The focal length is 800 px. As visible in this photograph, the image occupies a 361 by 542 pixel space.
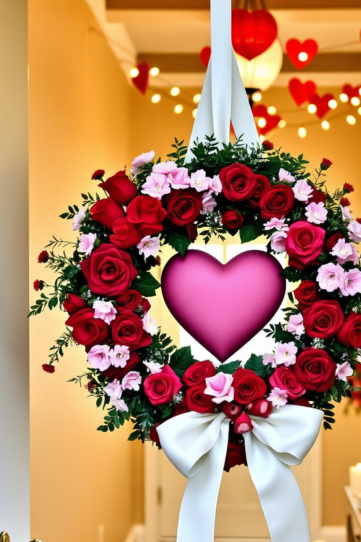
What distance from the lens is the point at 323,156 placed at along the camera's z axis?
16.3 feet

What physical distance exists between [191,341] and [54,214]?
234 centimetres

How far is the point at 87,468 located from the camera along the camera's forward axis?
3323mm

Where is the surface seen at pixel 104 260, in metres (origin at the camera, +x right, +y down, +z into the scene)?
(-0.11, -0.01, 1.14)

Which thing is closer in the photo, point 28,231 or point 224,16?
point 224,16

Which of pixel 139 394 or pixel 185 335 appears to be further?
pixel 185 335

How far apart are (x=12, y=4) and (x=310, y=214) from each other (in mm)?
721

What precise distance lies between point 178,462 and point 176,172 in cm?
41

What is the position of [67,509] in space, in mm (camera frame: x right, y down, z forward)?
(-417, 875, 2908)

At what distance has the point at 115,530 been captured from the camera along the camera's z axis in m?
4.23

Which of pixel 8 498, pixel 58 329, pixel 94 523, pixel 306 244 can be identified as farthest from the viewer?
pixel 94 523

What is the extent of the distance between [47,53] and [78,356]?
3.60 feet

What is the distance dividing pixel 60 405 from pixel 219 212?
1.75m

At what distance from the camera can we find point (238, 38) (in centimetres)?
300

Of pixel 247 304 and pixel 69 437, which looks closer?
pixel 247 304

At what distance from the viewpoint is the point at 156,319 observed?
511 centimetres

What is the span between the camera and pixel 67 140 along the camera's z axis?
9.89ft

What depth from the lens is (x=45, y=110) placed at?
2.67 metres

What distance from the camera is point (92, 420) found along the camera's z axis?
11.1ft

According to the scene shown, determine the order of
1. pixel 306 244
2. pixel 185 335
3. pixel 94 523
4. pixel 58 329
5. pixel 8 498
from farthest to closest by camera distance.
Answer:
pixel 185 335 > pixel 94 523 > pixel 58 329 > pixel 8 498 > pixel 306 244

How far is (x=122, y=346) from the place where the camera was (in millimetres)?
1124

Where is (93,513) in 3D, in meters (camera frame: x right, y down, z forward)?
(-0.39, 1.07, 3.51)

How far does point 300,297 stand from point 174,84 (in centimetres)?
386
